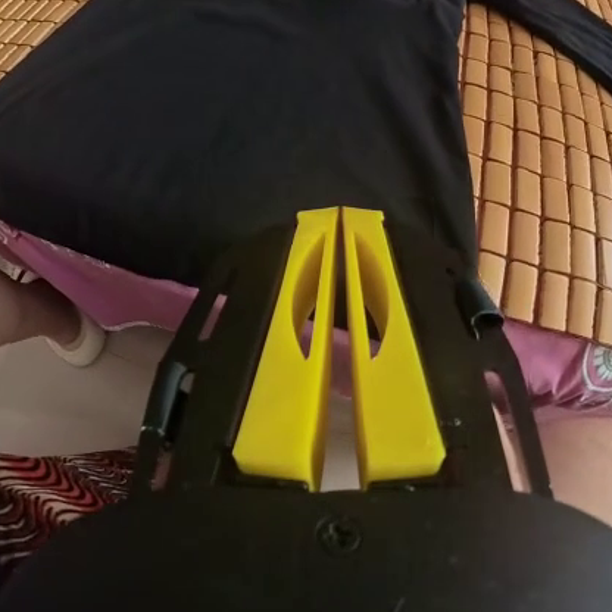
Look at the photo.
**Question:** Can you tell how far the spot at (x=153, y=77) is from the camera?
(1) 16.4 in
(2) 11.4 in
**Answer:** 2

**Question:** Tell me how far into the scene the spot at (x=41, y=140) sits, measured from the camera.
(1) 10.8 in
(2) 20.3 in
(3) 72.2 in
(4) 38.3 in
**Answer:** 1

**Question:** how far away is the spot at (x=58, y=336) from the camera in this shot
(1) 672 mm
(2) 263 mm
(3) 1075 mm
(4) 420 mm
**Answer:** 1

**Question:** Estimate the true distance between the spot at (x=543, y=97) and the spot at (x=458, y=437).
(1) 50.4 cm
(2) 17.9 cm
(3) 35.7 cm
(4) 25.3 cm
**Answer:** 3

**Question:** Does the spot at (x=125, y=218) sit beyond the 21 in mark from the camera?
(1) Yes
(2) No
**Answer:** 2

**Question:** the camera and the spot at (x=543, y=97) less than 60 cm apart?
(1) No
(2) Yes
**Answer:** 2

